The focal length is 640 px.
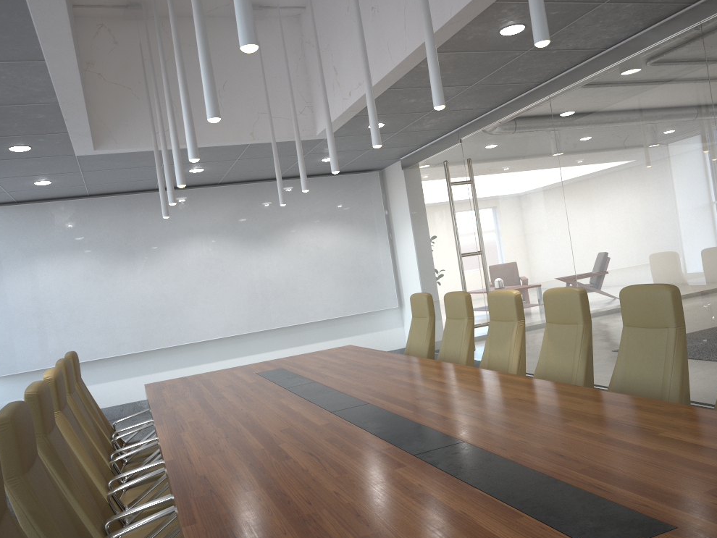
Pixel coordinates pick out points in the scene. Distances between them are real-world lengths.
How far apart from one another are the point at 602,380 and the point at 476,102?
3478 mm

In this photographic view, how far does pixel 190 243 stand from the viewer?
10392mm

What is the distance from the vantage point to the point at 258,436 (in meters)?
3.64

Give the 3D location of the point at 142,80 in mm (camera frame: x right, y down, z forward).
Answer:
(-2478, -2167, 7385)

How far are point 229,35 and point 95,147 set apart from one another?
209 centimetres

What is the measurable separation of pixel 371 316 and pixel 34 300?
17.9 ft

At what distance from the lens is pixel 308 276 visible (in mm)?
11044

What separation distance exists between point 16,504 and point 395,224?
9460mm

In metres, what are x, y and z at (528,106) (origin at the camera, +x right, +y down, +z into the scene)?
(1.99, -1.90, 7.50)

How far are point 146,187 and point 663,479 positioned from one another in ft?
30.3

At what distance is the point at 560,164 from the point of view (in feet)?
23.3

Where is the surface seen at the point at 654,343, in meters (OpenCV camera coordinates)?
(1.77, 0.45, 3.83)

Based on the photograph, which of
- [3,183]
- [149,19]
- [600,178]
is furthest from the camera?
[3,183]

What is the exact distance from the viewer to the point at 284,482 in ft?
9.03

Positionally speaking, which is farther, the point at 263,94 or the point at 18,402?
the point at 263,94

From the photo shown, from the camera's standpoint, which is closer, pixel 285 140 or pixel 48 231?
pixel 285 140

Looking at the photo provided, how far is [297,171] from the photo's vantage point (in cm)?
1067

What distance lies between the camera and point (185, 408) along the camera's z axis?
4934 mm

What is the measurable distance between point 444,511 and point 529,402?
1480 mm

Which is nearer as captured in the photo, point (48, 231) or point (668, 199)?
point (668, 199)

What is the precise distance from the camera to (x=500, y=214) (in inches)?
328

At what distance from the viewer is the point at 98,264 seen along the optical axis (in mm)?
9905

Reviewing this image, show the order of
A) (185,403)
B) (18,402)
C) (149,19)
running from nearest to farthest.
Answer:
1. (18,402)
2. (185,403)
3. (149,19)
